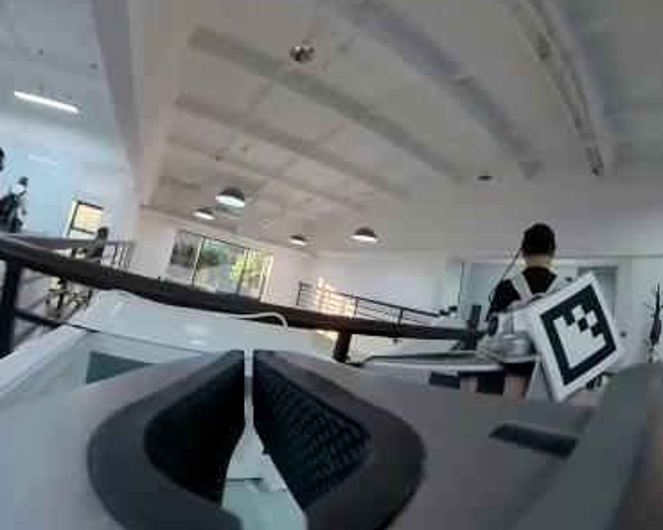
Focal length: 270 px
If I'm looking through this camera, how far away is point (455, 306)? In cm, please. 621.2 centimetres
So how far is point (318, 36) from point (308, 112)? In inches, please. 59.9 inches
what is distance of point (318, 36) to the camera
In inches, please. 96.8 inches
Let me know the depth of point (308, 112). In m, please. 3.946 metres
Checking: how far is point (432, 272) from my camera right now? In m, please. 6.325 metres
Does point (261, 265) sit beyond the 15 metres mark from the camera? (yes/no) No
